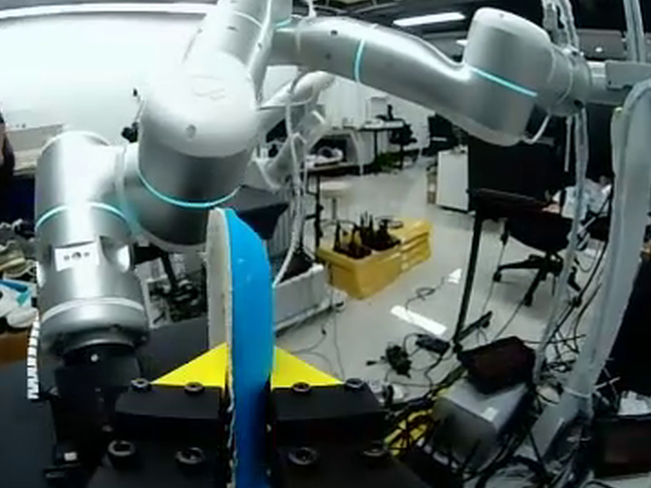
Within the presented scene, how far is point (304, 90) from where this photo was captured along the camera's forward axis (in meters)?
1.329

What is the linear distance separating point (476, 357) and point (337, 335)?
2.932ft

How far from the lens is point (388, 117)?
258.57 inches

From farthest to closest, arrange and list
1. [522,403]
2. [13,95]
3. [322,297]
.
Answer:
1. [13,95]
2. [322,297]
3. [522,403]

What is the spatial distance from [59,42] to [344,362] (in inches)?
171.22

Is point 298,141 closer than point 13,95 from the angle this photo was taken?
Yes

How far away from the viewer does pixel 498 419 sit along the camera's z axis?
958 mm

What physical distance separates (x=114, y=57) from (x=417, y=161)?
200.89 inches

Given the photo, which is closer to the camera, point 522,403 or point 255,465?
point 255,465

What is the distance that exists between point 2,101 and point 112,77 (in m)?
1.369

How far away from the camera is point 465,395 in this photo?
1.056 metres

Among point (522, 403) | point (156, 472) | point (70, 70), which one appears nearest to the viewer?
point (156, 472)

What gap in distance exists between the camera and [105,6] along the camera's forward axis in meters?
3.312

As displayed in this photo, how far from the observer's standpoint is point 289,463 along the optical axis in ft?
0.233

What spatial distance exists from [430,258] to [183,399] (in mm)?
2981

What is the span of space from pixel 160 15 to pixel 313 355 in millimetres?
4406

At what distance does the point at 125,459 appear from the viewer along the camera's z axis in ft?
0.203

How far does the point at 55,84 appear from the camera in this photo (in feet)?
10.695

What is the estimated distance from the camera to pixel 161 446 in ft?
0.229

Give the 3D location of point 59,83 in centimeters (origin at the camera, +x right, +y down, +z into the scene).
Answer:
(-291.7, -178.7, 328.5)

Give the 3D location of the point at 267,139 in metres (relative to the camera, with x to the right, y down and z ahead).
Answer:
(-0.304, -0.564, 2.020)

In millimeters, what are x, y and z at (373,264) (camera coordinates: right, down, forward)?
(299, 124, 2361)

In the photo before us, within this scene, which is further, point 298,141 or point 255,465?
point 298,141
